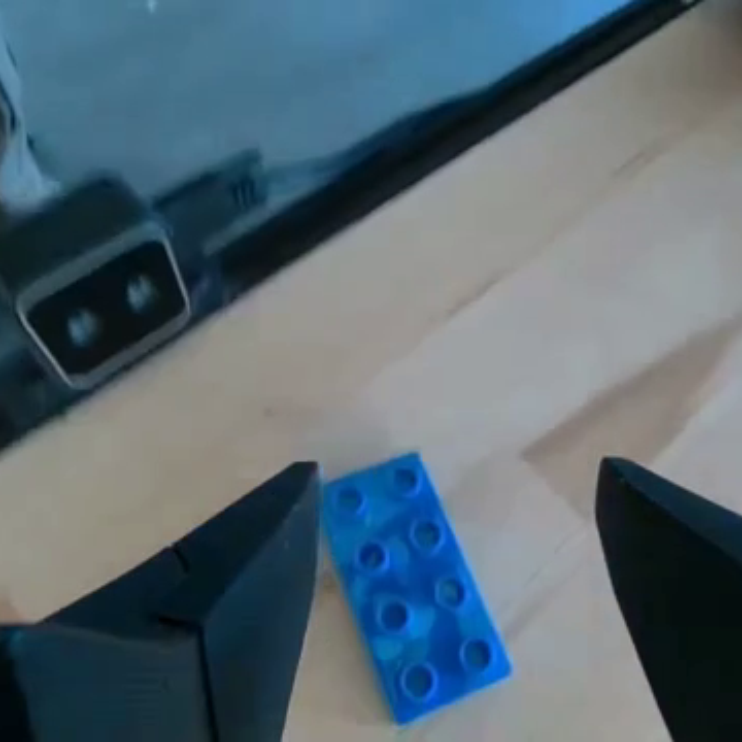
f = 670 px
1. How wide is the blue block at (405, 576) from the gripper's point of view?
Approx. 1.3 inches.
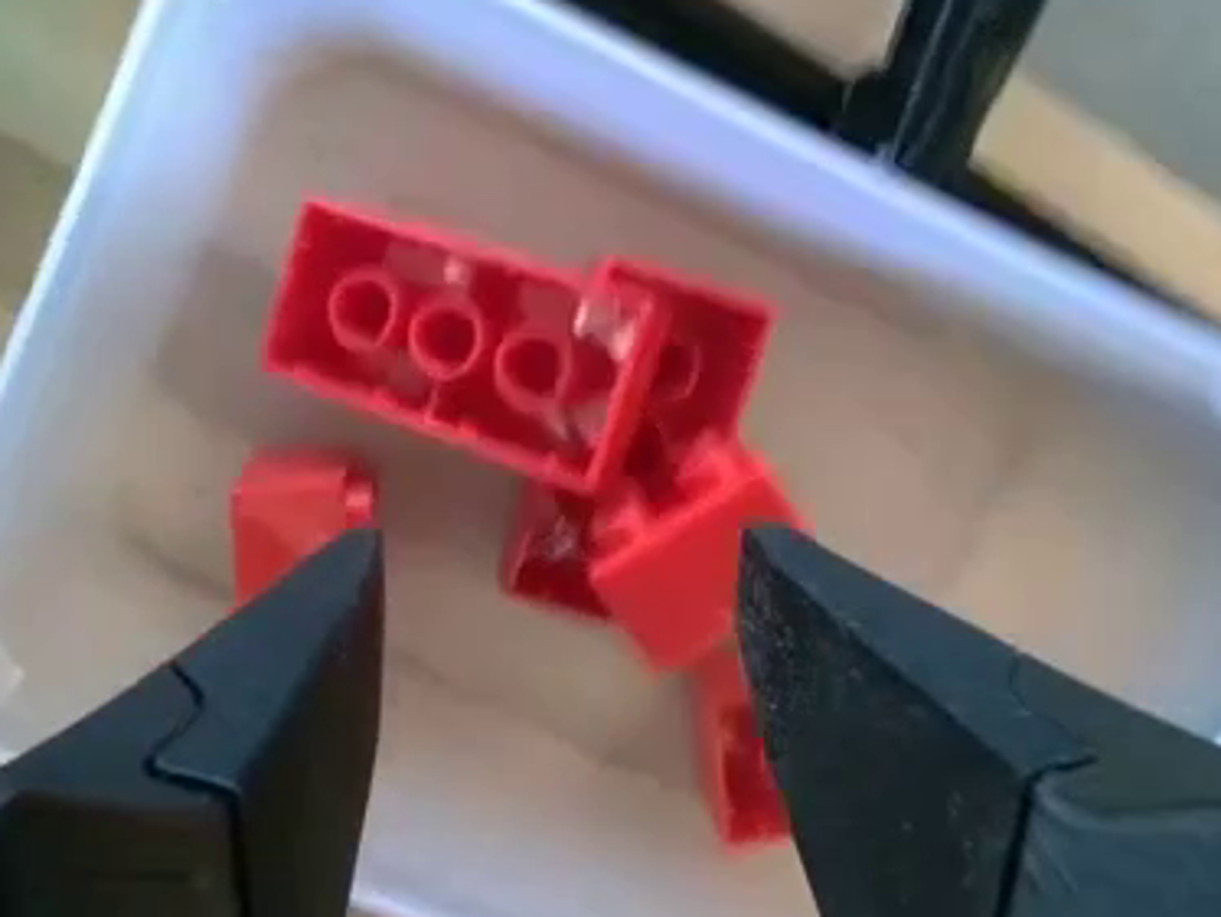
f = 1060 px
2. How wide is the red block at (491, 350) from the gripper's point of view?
Approx. 1.3 inches.
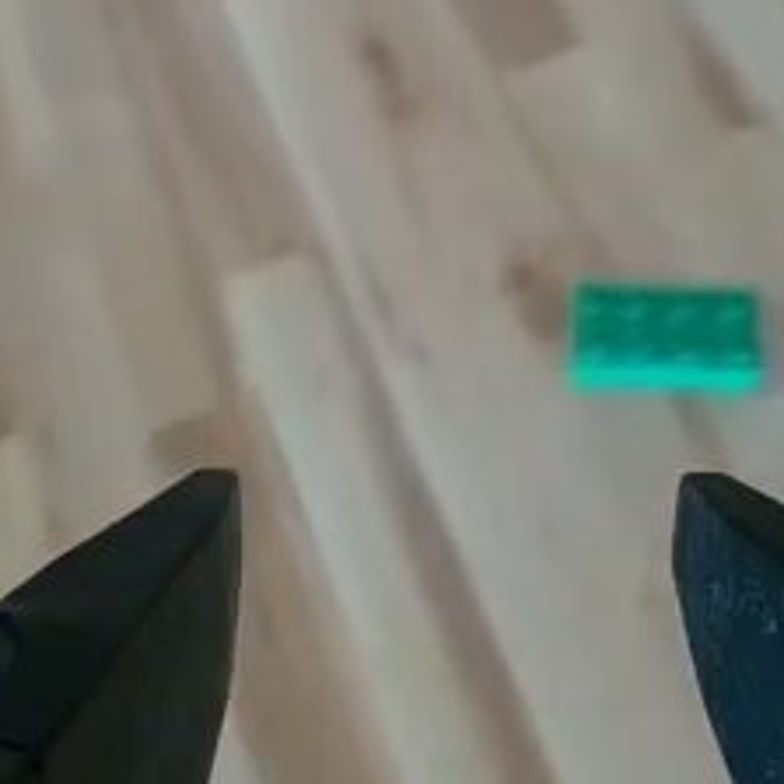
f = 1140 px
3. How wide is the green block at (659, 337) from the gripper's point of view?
Approx. 1.4 inches.
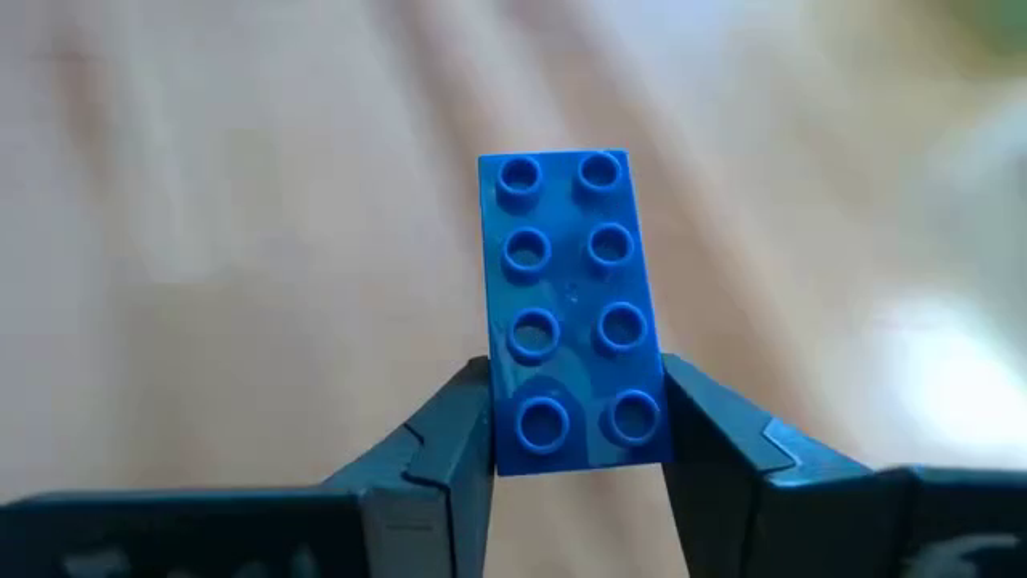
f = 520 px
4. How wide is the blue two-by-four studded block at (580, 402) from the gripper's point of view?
Approx. 1.1 inches.
